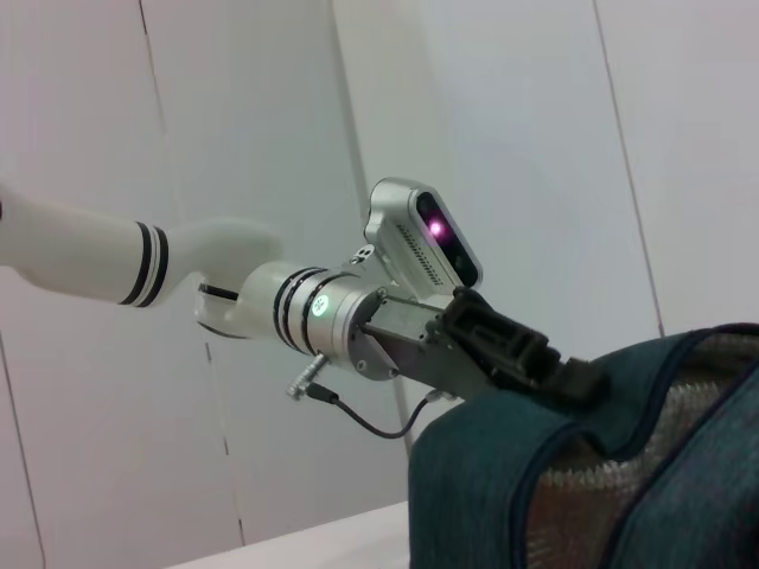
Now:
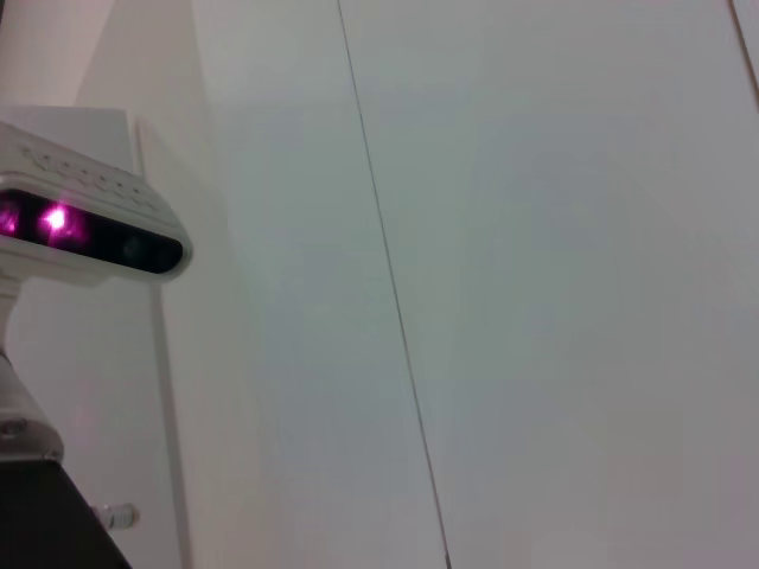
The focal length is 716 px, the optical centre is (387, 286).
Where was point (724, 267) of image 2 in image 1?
out of view
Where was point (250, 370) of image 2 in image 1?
[458, 169]
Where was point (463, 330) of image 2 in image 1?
[687, 96]
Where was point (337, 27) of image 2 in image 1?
out of view
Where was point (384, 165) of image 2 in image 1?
out of view
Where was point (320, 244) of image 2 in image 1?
[532, 33]
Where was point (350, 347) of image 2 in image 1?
[563, 132]
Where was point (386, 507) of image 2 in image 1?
[597, 275]
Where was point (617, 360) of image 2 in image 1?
out of view
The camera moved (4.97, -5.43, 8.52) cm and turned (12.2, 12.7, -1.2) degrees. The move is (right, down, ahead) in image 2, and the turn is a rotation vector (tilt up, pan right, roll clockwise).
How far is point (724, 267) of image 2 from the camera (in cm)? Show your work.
Same point in image 1: out of view, so can't triangulate
Depth by eye ≈ 41.3 cm
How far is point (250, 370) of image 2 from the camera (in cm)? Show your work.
Same point in image 1: (458, 169)
Lens distortion: small
Corrected for the turn = (458, 169) rotated by (-12.2, -12.7, 1.2) degrees = (299, 323)
Disparity in x = 299 - 250 = 49 px
Pixels from centre = 299 - 387 = -88 px
Depth = (focal length × move right - pixels from centre × move ahead) / disparity = (716 × 4.97 - (-88) × 8.52) / 49 = (3558.52 - (-749.76)) / 49 = 4308.28 / 49 = 87.9 cm
